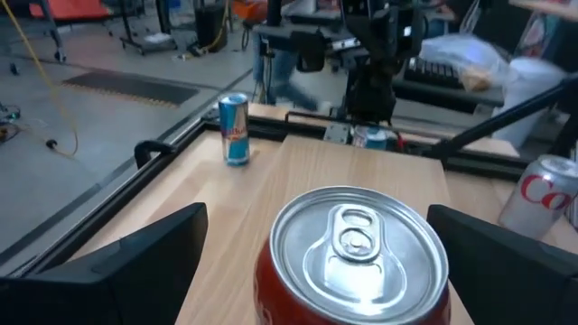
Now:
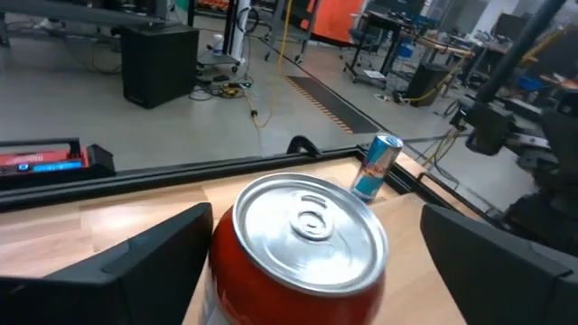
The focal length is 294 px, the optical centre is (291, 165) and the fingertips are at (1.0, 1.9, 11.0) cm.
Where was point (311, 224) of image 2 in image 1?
[356, 244]
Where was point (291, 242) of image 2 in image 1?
[338, 270]
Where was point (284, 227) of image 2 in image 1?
[327, 255]
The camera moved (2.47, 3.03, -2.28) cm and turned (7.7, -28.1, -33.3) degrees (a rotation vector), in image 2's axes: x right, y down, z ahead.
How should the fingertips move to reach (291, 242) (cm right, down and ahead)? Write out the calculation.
In image 1: (338, 270)
Lens distortion: small
Corrected for the turn = (338, 270) rotated by (-7.7, 28.1, 33.3) degrees = (409, 396)
Disparity in y = 396 - 242 = 154 px
Pixels from centre = 396 - 165 = 231 px
Depth = (focal length · move down - pixels from centre · move ahead) / disparity = (294 · 3.03 - 231 · (-2.28)) / 154 = (890.82 - (-526.68)) / 154 = 1417.5 / 154 = 9.2 cm
Right of the camera = (x - centre x) · depth / focal length = (291 - 291) · 9.2 / 294 = 0.0 cm
Down from the camera = (y - centre y) · depth / focal length = (242 - 165) · 9.2 / 294 = 2.4 cm
Offset = (right, down, depth) - fingertips = (0.0, 2.4, 9.2) - (1.0, 1.9, 11.0) = (-1.0, 0.5, -1.8) cm
Between the fingers? yes
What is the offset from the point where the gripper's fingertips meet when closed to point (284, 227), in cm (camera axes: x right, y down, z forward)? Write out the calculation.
In image 1: (327, 255)
Lens distortion: small
Corrected for the turn = (327, 255) rotated by (-7.7, 28.1, 33.3) degrees = (407, 369)
Disparity in y = 369 - 227 = 142 px
Pixels from centre = 369 - 165 = 204 px
Depth = (focal length · move down - pixels from centre · move ahead) / disparity = (294 · 3.03 - 204 · (-2.28)) / 142 = (890.82 - (-465.12)) / 142 = 1355.94 / 142 = 9.5 cm
Right of the camera = (x - centre x) · depth / focal length = (284 - 291) · 9.5 / 294 = -0.2 cm
Down from the camera = (y - centre y) · depth / focal length = (227 - 165) · 9.5 / 294 = 2.0 cm
Offset = (right, down, depth) - fingertips = (-0.2, 2.0, 9.5) - (1.0, 1.9, 11.0) = (-1.2, 0.1, -1.5) cm
Between the fingers? yes
